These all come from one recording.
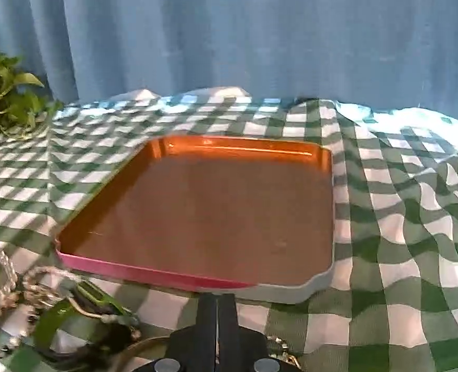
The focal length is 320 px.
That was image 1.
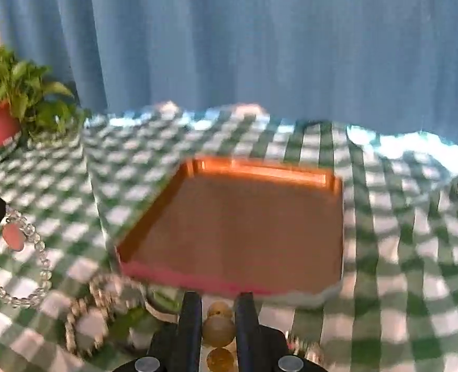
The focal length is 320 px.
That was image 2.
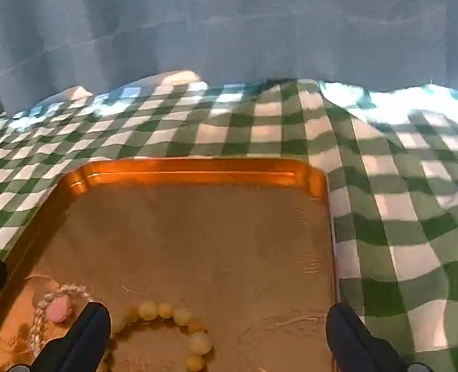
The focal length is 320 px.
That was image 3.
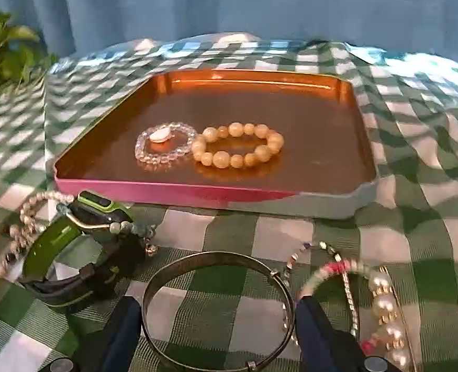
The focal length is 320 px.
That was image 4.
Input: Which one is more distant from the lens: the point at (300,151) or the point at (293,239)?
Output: the point at (300,151)
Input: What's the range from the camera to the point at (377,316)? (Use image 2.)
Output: 0.256 m
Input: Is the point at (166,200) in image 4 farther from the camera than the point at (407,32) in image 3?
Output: no
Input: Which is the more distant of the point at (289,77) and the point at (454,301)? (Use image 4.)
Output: the point at (289,77)
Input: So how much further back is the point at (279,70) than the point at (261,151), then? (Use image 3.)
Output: 0.076 m
